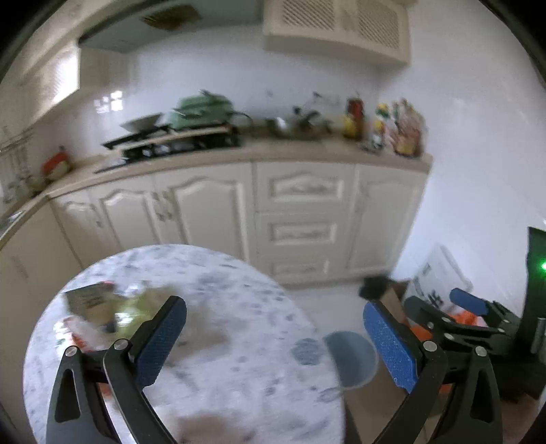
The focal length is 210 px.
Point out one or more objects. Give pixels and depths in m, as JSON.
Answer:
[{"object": "round table", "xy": [239, 341], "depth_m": 0.228}, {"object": "trash", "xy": [102, 307], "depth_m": 0.208}]

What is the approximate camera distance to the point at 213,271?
33.1 centimetres

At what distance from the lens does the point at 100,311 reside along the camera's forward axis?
0.666 ft

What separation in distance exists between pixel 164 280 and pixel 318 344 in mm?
245

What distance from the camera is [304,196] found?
84.1cm

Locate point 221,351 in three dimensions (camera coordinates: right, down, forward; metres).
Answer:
(-0.059, 0.131, 0.216)

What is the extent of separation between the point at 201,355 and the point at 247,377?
59 millimetres

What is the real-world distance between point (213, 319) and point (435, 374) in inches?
10.01

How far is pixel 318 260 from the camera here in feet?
3.366

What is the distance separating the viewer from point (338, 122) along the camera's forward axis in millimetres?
1139

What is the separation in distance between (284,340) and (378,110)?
106.1cm

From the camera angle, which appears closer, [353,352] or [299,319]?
[299,319]

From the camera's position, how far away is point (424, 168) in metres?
0.800

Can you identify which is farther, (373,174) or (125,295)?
(373,174)

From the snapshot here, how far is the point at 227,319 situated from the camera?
25.5 cm

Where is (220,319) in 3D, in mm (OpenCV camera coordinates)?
(-67, 106, 255)

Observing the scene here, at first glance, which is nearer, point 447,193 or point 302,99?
point 447,193

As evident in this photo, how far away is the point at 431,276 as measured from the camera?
72.8 cm
